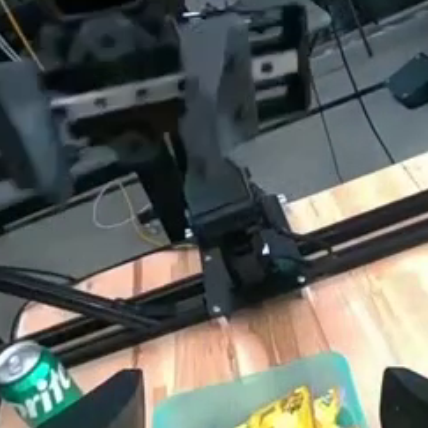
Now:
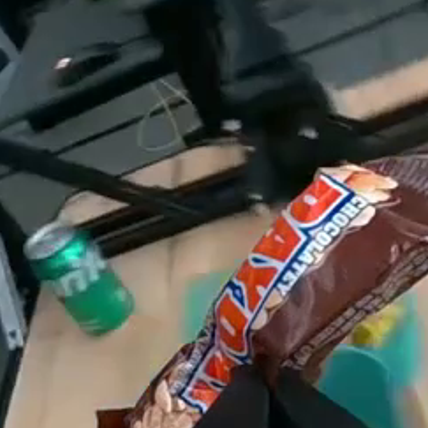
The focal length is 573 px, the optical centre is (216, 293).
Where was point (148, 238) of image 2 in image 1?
[110, 348]
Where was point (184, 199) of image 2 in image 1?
[145, 310]
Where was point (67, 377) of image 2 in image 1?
out of view
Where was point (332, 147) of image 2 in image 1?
[289, 264]
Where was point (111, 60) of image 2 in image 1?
[71, 162]
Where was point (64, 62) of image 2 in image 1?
hidden
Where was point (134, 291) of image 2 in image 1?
hidden
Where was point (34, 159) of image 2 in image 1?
out of view
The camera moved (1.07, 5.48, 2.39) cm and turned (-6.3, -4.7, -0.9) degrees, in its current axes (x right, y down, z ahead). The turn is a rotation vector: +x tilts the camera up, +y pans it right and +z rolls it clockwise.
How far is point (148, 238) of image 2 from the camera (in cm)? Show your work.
In image 1: (110, 348)
Lens distortion: small
With the camera's turn undone = (110, 348) rotated by (6.3, 4.7, 0.9) degrees = (158, 283)
Parallax in y = 283 − 238 = 45 px
Pixels from centre = 283 − 293 = -10 px
Depth = (focal length × move down − pixels from centre × move ahead) ÷ parallax = (573 × 5.48 − (-10) × 2.39) ÷ 45 = (3140.04 − (-23.9)) ÷ 45 = 3163.94 ÷ 45 = 70.3 cm
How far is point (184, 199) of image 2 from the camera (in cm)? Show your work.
In image 1: (145, 310)
Lens distortion: small
With the camera's turn undone = (145, 310) rotated by (6.3, 4.7, 0.9) degrees = (192, 246)
Parallax in y = 246 − 199 = 47 px
Pixels from centre = 246 − 293 = -47 px
Depth = (focal length × move down − pixels from centre × move ahead) ÷ parallax = (573 × 5.48 − (-47) × 2.39) ÷ 47 = (3140.04 − (-112.33)) ÷ 47 = 3252.37 ÷ 47 = 69.2 cm
